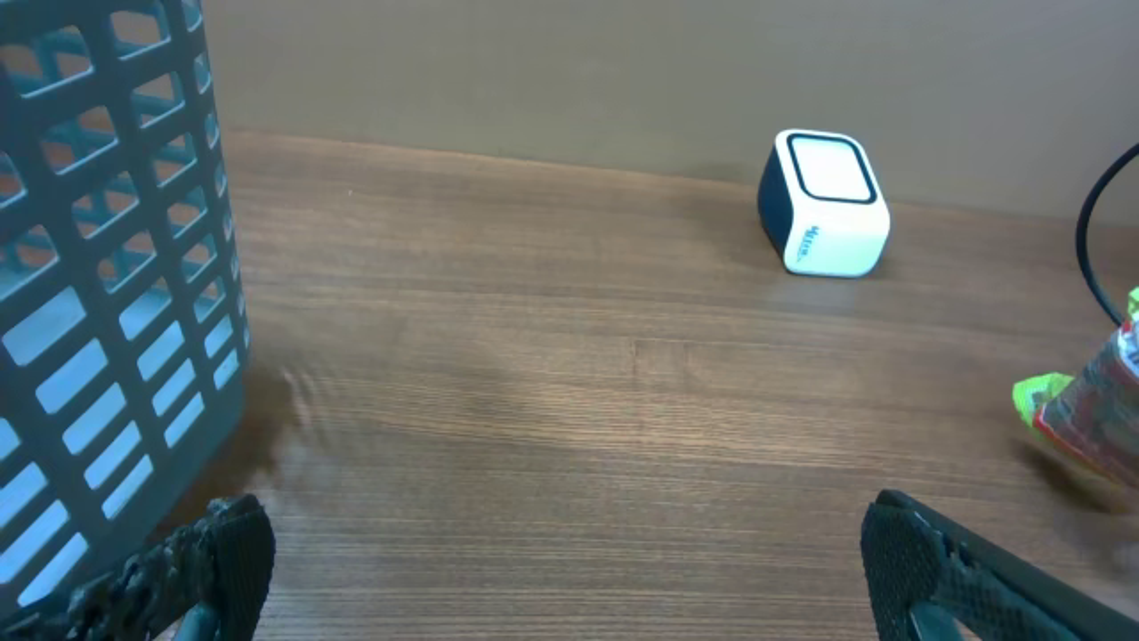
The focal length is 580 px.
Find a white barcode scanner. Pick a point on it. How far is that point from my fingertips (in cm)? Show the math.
Where the fingertips would meet: at (566, 526), depth ≈ 9.5 cm
White barcode scanner: at (824, 214), depth ≈ 48.0 cm
Ahead = object depth − fingertip depth = 48.0 − 9.5 = 38.5 cm
Right of the fingertips ≈ 21.2 cm
Down from the fingertips ≈ -12.3 cm
Total distance = √(ahead² + right² + down²) = √(38.5² + 21.2² + (-12.3)²) = 45.6 cm
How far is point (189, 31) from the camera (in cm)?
21.1
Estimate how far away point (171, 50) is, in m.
0.202
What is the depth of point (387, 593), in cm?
26.2
